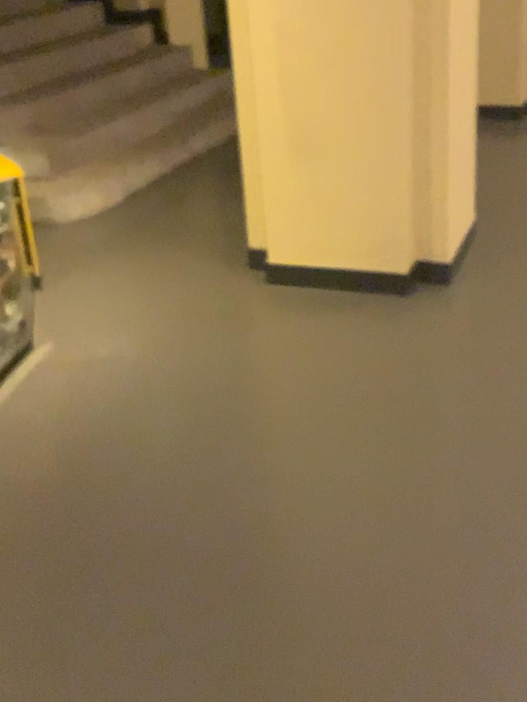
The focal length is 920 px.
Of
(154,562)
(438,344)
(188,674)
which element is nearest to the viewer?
(188,674)

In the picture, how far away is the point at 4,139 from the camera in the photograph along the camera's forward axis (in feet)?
15.4

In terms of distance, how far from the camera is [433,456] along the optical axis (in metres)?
2.47

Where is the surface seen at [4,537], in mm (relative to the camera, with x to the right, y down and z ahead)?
(-625, 448, 2312)

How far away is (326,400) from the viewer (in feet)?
9.14

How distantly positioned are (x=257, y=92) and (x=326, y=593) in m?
1.91

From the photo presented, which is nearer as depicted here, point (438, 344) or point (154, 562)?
point (154, 562)

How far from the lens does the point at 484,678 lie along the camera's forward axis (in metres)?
1.80

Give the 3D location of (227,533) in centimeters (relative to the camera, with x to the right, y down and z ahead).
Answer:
(-8, 43, 226)

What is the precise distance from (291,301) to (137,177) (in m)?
1.80

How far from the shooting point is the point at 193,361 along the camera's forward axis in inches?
120

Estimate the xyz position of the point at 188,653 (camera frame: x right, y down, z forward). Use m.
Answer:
(-0.15, 0.60, 1.93)

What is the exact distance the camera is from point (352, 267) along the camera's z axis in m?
3.39

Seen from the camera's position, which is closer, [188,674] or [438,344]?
[188,674]

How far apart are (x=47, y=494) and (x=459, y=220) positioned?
181 centimetres

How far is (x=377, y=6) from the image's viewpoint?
292 centimetres

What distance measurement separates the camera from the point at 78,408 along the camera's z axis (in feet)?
9.32

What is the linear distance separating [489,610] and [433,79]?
1.92m

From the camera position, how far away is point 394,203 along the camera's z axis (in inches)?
127

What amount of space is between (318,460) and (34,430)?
33.3 inches

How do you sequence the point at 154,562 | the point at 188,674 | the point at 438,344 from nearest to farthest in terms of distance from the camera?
the point at 188,674, the point at 154,562, the point at 438,344

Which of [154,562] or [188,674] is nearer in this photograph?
[188,674]

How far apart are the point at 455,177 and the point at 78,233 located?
1801 mm
